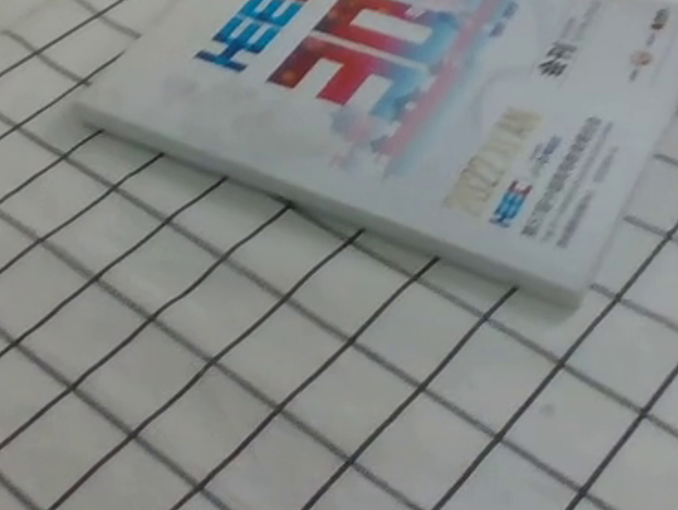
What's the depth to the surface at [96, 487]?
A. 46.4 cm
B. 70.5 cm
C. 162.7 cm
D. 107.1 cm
A
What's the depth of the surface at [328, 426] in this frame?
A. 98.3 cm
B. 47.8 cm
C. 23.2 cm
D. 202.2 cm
B
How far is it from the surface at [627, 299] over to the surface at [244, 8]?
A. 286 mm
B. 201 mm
A
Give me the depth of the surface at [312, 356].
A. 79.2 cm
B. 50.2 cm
B
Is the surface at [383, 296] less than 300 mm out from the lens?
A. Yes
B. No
B
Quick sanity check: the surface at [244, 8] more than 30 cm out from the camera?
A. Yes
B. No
A
